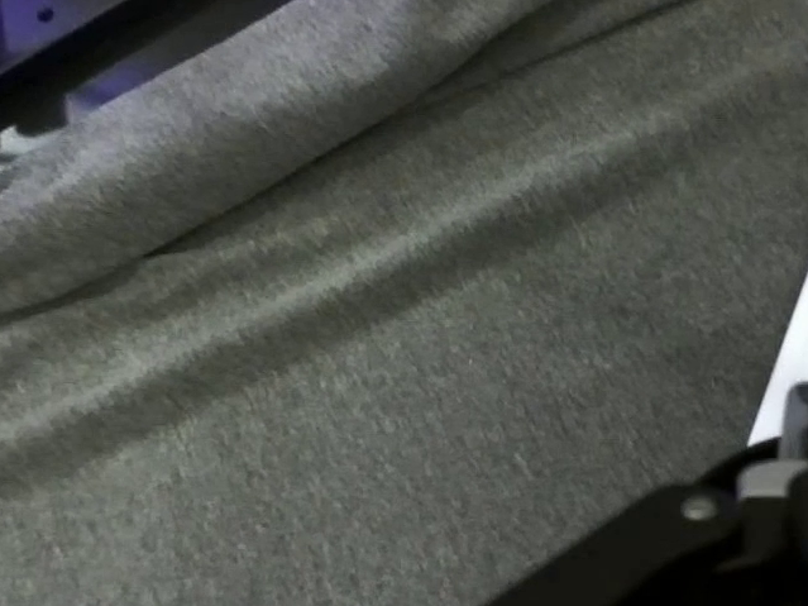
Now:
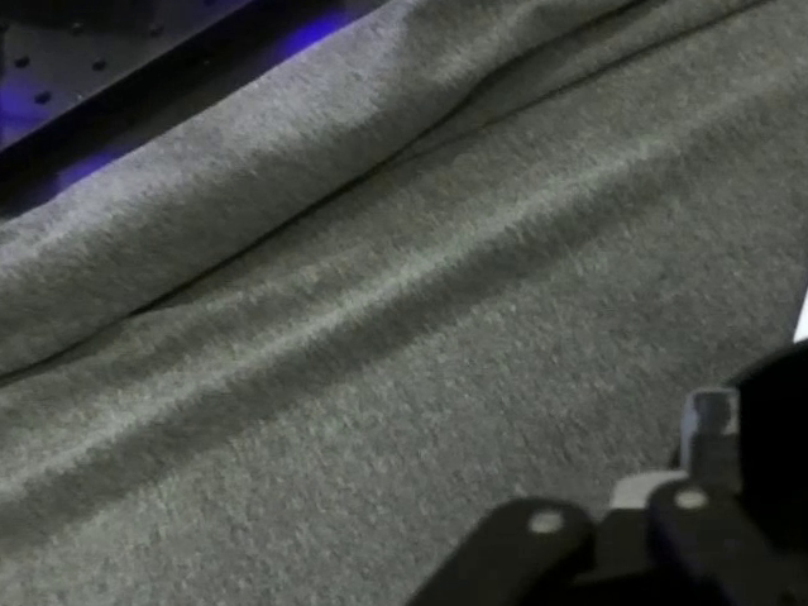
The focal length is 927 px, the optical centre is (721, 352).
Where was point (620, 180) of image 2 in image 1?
[627, 153]
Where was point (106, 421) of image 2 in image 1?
[125, 361]
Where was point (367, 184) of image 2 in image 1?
[376, 134]
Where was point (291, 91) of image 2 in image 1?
[300, 39]
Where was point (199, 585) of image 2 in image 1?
[218, 526]
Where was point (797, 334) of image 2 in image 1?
[790, 326]
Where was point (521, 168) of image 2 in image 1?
[530, 129]
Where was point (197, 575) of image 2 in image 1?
[217, 516]
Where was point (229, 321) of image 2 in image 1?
[241, 270]
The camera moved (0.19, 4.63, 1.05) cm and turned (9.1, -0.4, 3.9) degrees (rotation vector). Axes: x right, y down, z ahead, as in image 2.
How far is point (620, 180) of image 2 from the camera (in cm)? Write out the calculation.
In image 1: (627, 153)
Lens distortion: small
Corrected for the turn = (627, 153) rotated by (-9.1, 0.4, -3.9) degrees = (627, 310)
Shift in y = 310 − 180 = 130 px
Pixels from centre = 310 − 352 = -42 px
Depth = (focal length × move down − pixels from centre × move ahead) ÷ shift = (927 × 4.63 − (-42) × 1.05) ÷ 130 = (4292.01 − (-44.1)) ÷ 130 = 4336.11 ÷ 130 = 33.4 cm
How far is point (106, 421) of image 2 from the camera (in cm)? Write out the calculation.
In image 1: (125, 361)
Lens distortion: small
Corrected for the turn = (125, 361) rotated by (-9.1, 0.4, -3.9) degrees = (131, 550)
Shift in y = 550 − 421 = 129 px
Pixels from centre = 550 − 352 = 198 px
Depth = (focal length × move down − pixels from centre × move ahead) ÷ shift = (927 × 4.63 − 198 × 1.05) ÷ 129 = (4292.01 − 207.9) ÷ 129 = 4084.11 ÷ 129 = 31.7 cm
